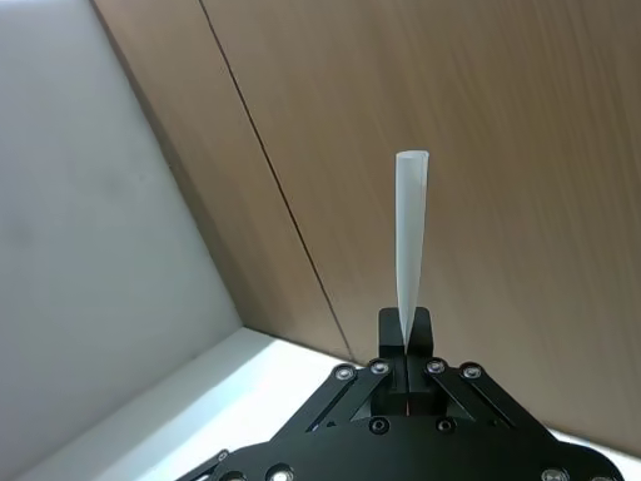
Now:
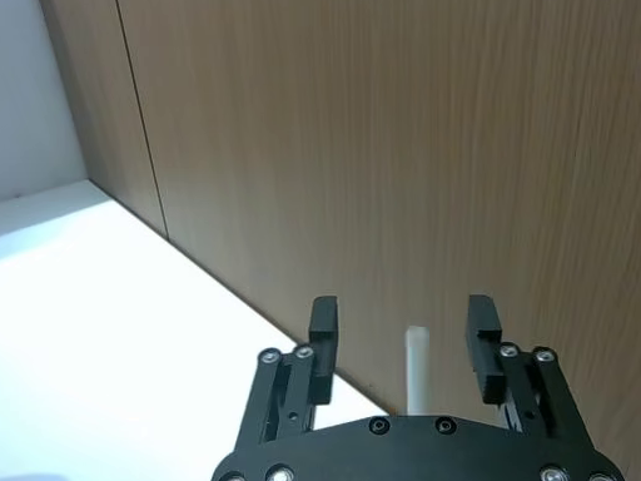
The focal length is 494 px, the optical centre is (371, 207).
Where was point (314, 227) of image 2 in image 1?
[564, 291]
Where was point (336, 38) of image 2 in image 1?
[558, 82]
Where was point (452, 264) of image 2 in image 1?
out of view
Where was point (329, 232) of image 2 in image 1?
[588, 291]
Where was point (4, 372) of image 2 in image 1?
out of view
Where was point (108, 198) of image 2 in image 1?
[272, 338]
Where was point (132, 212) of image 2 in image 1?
[303, 345]
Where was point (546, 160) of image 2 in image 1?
out of view
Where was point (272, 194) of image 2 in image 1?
[494, 274]
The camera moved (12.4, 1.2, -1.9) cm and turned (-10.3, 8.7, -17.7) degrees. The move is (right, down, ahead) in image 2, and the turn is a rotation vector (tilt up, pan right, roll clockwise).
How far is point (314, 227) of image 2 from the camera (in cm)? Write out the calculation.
Match in image 1: (564, 291)
Lens distortion: small
Without the rotation = (564, 291) rotated by (10.3, -8.7, 17.7) degrees = (461, 241)
Parallax in x = 461 - 314 = 147 px
Pixels from centre = 461 - 371 = 90 px
Depth = (focal length * move right - pixels from centre * move ahead) / parallax = (494 * 12.4 - 90 * (-1.9)) / 147 = (6125.6 - (-171)) / 147 = 6296.6 / 147 = 42.8 cm
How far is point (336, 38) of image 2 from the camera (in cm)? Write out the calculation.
Match in image 1: (558, 82)
Lens distortion: small
Without the rotation = (558, 82) rotated by (10.3, -8.7, 17.7) degrees = (527, 46)
Parallax in x = 527 - 336 = 191 px
Pixels from centre = 527 - 371 = 156 px
Depth = (focal length * move right - pixels from centre * move ahead) / parallax = (494 * 12.4 - 156 * (-1.9)) / 191 = (6125.6 - (-296.4)) / 191 = 6422 / 191 = 33.6 cm
